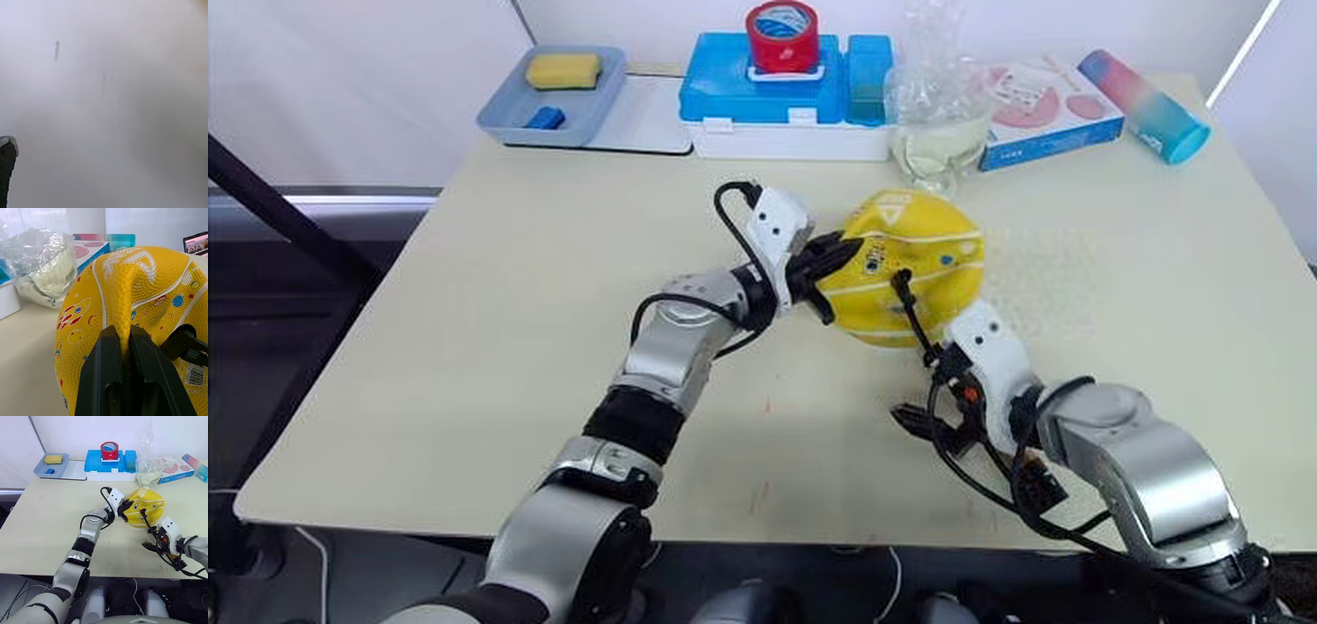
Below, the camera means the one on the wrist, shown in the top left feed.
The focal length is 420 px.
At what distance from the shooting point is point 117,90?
0.170m

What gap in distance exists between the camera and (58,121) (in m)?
0.169

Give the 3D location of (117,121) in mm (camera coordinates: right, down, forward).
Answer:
(5, 7, 164)

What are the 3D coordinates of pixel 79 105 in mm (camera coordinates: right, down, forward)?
(-10, 0, 170)

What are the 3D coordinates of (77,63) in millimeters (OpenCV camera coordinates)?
(-11, -17, 179)

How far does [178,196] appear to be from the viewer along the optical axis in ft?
0.481

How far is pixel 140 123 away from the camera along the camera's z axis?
0.532 feet

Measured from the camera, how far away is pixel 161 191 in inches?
5.86

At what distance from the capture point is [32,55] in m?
0.184

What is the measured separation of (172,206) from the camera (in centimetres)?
14.6

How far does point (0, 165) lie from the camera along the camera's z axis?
0.091 meters

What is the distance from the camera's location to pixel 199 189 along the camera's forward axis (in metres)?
0.146
